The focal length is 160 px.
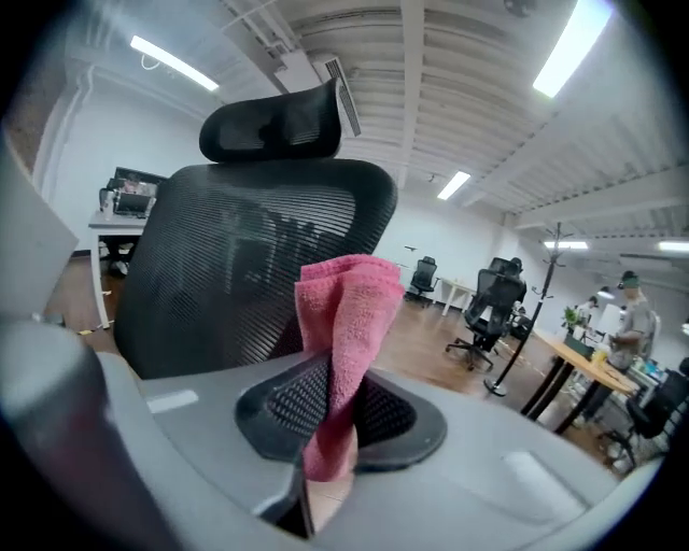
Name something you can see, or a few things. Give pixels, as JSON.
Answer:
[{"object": "coat stand", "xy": [545, 291]}, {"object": "cloth", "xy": [341, 318]}]

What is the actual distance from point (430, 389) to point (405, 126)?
9.084 ft

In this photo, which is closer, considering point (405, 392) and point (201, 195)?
point (405, 392)

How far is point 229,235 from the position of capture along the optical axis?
163mm

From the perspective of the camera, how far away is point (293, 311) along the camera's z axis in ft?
0.406

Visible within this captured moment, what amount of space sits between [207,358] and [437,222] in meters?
4.336

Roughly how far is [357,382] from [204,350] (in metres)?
0.155

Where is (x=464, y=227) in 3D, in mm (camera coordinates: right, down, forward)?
(2922, -1055, 3372)

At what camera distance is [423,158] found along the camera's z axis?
99.69 inches

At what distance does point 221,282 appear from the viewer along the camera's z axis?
0.145m

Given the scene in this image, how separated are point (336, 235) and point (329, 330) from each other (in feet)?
0.262

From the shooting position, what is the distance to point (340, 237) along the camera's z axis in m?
0.139

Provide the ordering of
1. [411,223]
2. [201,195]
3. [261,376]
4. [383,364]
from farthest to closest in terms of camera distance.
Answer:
[411,223], [383,364], [201,195], [261,376]

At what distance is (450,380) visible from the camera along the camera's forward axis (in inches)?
48.94

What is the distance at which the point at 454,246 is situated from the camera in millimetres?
3483

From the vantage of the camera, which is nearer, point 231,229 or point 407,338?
point 231,229

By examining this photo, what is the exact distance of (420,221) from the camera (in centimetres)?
361.6

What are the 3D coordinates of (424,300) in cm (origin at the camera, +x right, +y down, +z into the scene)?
(200.3, 75.6, 379.6)
